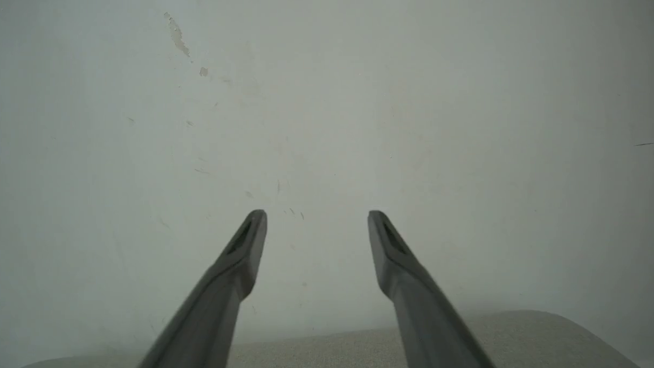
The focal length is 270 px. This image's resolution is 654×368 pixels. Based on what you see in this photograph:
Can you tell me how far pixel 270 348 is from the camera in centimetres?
43.6

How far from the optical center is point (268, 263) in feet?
1.82

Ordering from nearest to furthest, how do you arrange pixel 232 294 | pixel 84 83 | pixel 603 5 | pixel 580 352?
pixel 232 294 → pixel 580 352 → pixel 603 5 → pixel 84 83

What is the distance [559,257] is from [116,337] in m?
1.01

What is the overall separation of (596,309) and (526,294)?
0.16m

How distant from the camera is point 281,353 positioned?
422mm

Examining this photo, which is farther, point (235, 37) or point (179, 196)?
point (179, 196)

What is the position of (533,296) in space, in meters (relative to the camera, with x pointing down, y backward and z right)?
(0.232, -0.545, 0.425)

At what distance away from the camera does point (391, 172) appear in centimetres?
50.5

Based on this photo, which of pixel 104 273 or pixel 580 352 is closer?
pixel 580 352

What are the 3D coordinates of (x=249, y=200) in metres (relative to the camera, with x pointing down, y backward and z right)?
(0.034, -0.529, -0.155)

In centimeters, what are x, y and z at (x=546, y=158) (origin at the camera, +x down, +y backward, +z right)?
(-4.6, -48.8, 40.1)

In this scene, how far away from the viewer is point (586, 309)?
54.8 centimetres

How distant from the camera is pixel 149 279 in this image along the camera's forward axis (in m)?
0.58

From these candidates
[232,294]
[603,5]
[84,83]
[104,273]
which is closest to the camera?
[232,294]

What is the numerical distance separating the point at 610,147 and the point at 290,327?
2.373 ft

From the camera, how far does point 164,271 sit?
1.881ft

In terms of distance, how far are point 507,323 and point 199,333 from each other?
1.643 feet

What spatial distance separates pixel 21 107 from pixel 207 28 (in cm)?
45.3

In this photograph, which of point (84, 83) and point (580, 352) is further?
point (84, 83)

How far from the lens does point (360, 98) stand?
1.575 ft

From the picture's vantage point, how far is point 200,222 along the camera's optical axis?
544 millimetres

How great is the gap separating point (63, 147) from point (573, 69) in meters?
1.00
